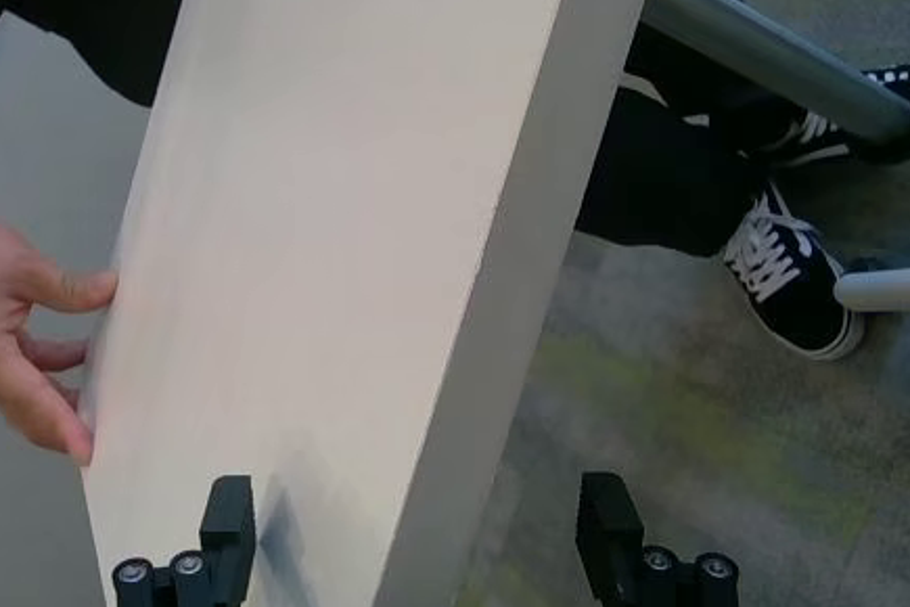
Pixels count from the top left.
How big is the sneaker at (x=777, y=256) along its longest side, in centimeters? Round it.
18cm.
